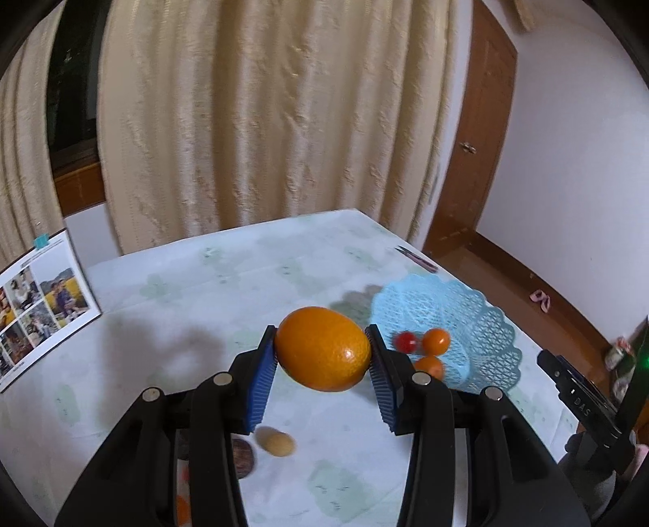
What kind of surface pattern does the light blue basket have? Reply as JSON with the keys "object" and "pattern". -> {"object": "light blue basket", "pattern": "openwork lattice"}
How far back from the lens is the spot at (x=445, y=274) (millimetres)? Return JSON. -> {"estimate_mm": 448}
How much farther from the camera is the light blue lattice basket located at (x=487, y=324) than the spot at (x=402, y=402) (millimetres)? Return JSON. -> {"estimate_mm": 231}
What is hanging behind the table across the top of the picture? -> beige curtains
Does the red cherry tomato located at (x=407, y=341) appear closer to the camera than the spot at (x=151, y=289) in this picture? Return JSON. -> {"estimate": true}
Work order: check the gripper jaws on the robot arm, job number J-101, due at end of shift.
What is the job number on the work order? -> J-101
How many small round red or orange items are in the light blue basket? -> three
